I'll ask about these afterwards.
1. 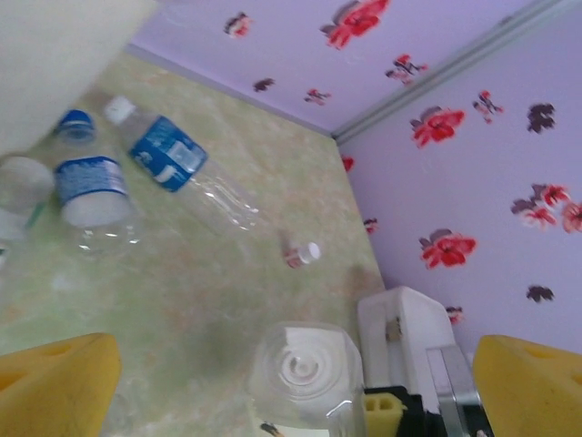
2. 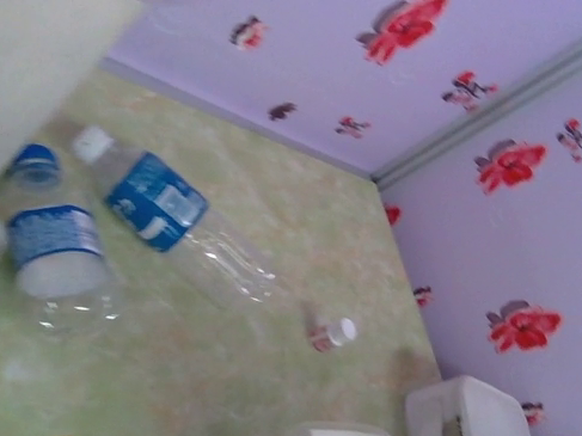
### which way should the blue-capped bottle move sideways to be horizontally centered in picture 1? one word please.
right

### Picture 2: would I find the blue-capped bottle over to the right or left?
left

